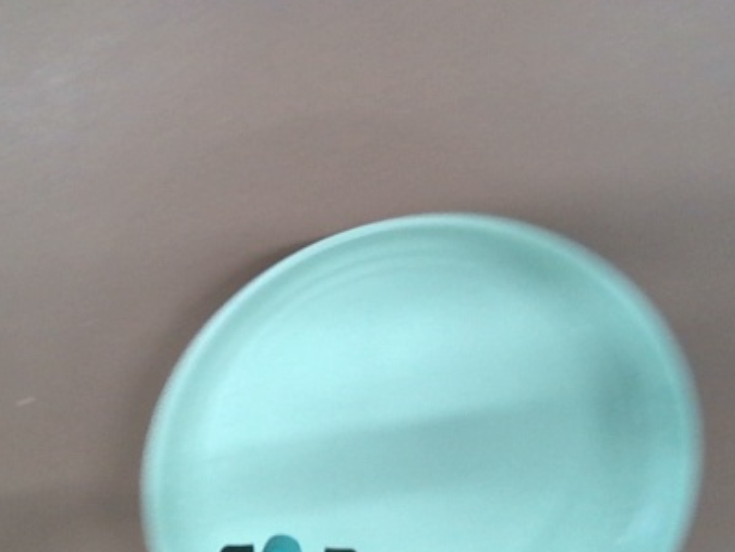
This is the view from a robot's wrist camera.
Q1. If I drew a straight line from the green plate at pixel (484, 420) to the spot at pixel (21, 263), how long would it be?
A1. Approximately 17.8 centimetres

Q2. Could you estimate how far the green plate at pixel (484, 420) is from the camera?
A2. Approximately 27.2 centimetres

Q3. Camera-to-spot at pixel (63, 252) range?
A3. Approximately 24.6 centimetres

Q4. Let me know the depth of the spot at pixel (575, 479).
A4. Approximately 27.9 centimetres

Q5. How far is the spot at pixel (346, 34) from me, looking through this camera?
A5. Approximately 24.8 centimetres

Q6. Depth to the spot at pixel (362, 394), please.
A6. Approximately 26.4 centimetres

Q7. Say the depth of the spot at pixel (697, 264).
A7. Approximately 27.9 centimetres

